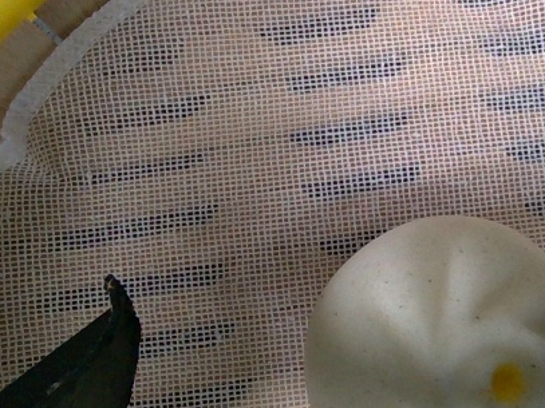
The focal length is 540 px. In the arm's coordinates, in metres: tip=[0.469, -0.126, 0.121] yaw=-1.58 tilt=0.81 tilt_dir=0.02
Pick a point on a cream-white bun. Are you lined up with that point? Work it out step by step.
Cream-white bun: pixel (451, 367)
Where the gripper would land if lowered straight down: (356, 319)
Gap right in the image ≈ 0.014 m
Gap up in the image ≈ -0.008 m
Image right, in the arm's axes = (cos(yaw), sin(yaw)) = (cos(-1.58), sin(-1.58)) = (-0.009, -1.000)
Image up, in the arm's axes = (-sin(yaw), cos(yaw)) = (1.000, -0.009)
Move = gap right · image right + gap up · image up = 0.014 · (-0.009, -1.000) + (-0.008) · (1.000, -0.009) = (-0.008, -0.014) m
New position = tip + move = (0.469, -0.126) + (-0.008, -0.014) = (0.461, -0.140) m
Distance to move = √((-0.008)² + (-0.014)²) = 0.016 m
Lined up (within 0.02 m)? 0.016 < 0.02, so yes
